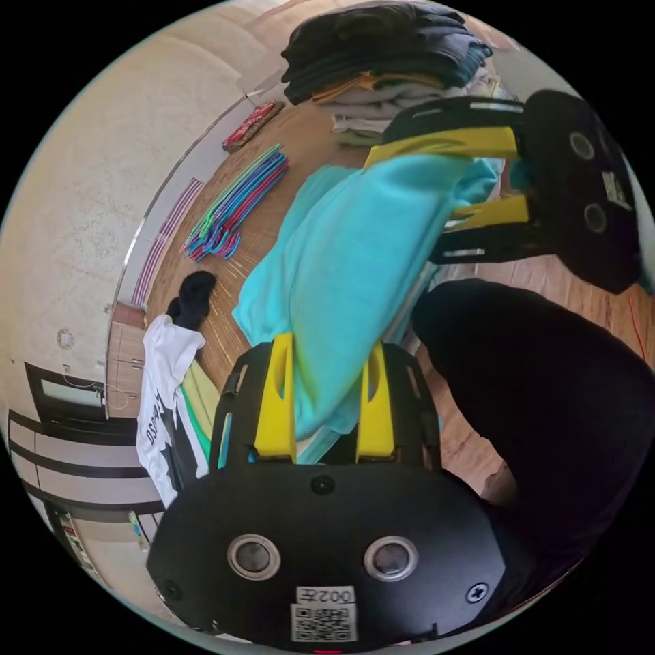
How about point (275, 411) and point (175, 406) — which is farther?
point (175, 406)

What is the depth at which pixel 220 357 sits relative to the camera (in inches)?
13.64

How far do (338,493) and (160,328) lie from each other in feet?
1.853

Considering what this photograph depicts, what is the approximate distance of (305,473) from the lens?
4.8cm

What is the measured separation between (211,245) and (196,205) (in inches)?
49.87

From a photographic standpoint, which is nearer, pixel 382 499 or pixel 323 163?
pixel 382 499

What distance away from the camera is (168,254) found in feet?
3.693

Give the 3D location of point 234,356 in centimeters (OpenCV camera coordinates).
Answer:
(-17.4, 3.9, 31.8)

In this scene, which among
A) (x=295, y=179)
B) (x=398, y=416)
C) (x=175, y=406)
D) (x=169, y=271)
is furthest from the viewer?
(x=169, y=271)

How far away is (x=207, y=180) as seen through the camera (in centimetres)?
114.0

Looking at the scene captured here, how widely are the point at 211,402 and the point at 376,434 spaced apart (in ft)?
1.154

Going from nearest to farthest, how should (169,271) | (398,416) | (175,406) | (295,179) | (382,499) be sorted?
(382,499) < (398,416) < (175,406) < (295,179) < (169,271)

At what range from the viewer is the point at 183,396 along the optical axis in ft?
1.023

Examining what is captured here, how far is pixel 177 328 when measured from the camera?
409 mm

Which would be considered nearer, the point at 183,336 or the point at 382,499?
the point at 382,499

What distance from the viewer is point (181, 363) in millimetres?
353

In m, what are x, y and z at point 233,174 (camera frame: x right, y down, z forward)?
(-0.530, -0.863, 0.744)

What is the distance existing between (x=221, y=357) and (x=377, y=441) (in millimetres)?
367

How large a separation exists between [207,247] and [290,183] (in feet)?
0.817

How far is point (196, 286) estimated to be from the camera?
15.76 inches

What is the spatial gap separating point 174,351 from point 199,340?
0.075 m

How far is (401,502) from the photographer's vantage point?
4.0 cm
